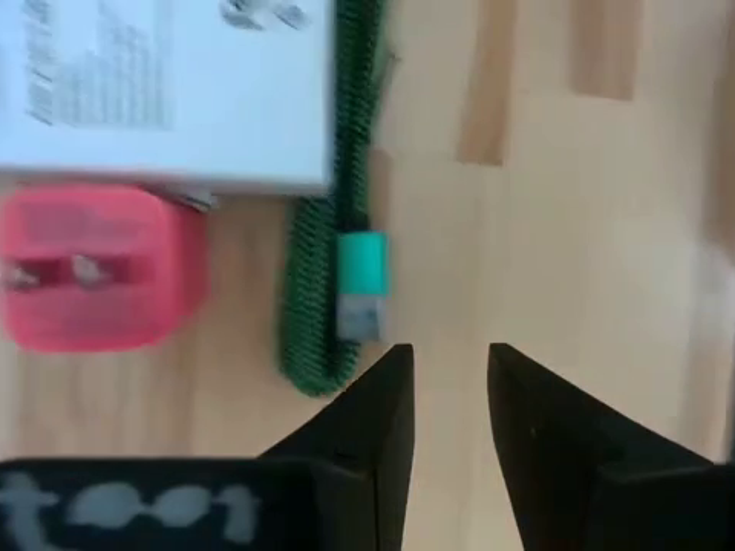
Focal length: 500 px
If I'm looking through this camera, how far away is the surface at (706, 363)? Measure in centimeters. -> The surface at (706, 363) sits about 16.5 centimeters away.
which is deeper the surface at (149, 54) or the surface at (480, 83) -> The surface at (480, 83) is the more distant one.
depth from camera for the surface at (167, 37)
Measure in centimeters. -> It's about 10.8 centimeters away.
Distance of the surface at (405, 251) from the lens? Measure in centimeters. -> Somewhere near 15.0 centimeters.
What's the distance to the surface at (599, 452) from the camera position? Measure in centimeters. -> The camera is 5.9 centimeters from the surface at (599, 452).
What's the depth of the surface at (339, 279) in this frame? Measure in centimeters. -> About 13.9 centimeters.
